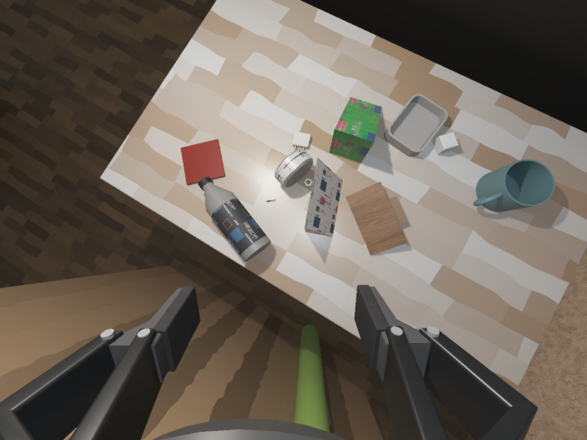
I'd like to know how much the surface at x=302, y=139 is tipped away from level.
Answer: 0°
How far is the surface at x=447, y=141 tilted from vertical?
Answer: 90°
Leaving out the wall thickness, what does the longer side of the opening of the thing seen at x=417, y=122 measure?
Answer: 10.8 centimeters
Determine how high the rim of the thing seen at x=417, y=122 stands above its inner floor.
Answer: 2.4 centimeters
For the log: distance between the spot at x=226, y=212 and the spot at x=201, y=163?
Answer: 16.2 centimeters
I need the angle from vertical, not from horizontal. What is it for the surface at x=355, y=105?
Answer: 52°
